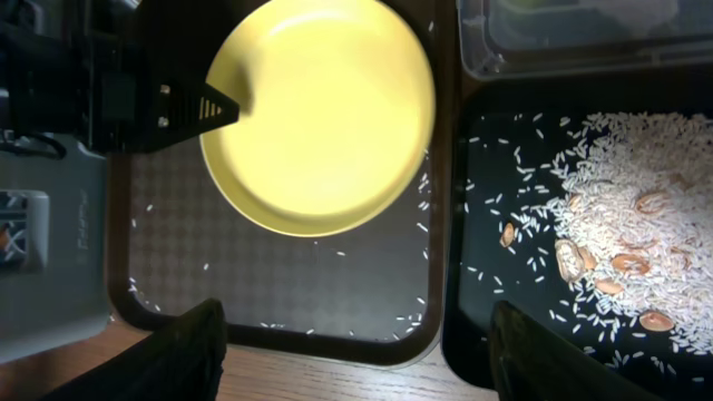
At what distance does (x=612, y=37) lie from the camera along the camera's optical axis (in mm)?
231

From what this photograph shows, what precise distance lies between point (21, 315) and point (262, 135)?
22.9 cm

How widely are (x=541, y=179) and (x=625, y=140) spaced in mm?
55

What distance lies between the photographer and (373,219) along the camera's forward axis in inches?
10.72

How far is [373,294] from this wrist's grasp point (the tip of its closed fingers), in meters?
0.18

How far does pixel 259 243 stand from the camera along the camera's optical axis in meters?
0.30

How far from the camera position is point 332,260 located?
0.918ft

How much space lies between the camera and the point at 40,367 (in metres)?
0.36

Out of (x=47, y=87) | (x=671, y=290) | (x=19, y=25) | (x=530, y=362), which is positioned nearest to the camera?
(x=530, y=362)

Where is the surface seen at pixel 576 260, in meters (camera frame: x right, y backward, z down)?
(0.146, -0.235, 0.040)

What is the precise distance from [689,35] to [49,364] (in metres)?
0.59

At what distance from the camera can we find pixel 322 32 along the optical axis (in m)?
0.28

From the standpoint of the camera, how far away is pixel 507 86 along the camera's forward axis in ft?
0.81

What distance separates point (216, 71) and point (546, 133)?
0.25 metres

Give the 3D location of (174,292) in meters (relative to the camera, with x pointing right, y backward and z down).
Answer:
(-0.158, -0.318, 0.083)

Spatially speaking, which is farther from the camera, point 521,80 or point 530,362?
point 521,80

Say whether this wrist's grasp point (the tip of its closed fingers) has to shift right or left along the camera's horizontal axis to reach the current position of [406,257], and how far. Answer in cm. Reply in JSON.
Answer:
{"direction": "right", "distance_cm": 3.9}

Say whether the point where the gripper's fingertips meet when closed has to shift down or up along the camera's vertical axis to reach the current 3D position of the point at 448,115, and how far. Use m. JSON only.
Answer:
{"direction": "up", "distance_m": 0.094}

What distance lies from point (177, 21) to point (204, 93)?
122 millimetres

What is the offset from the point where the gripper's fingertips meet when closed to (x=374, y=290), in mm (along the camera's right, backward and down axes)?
(17, -176, 33)

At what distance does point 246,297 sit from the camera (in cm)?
29.9

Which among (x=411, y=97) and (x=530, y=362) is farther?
(x=411, y=97)

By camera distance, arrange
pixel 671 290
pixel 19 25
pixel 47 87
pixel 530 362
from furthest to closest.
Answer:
pixel 19 25 → pixel 671 290 → pixel 47 87 → pixel 530 362

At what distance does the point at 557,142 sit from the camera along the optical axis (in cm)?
24.2

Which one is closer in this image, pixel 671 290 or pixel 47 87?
pixel 47 87

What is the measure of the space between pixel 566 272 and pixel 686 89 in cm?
13.4

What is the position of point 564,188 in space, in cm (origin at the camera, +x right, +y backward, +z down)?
(14.1, -24.0, -0.7)
